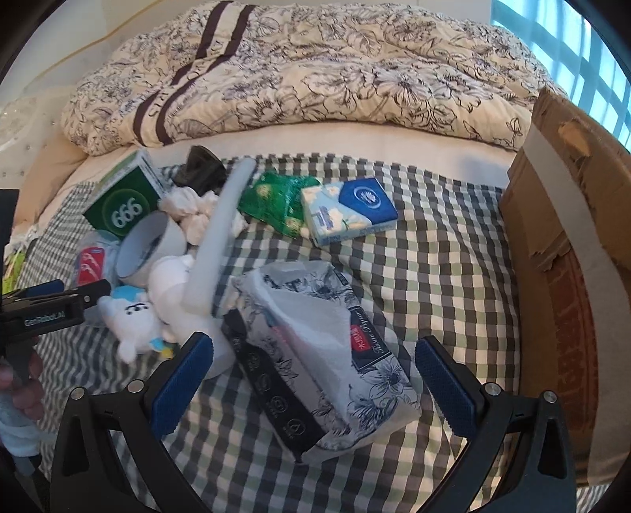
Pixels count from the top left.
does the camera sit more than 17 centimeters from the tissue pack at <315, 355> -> no
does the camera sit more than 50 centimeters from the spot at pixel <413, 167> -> no
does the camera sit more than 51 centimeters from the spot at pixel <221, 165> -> no
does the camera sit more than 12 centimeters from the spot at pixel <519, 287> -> yes
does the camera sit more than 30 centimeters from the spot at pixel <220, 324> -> no
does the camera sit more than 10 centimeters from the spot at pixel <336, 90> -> yes
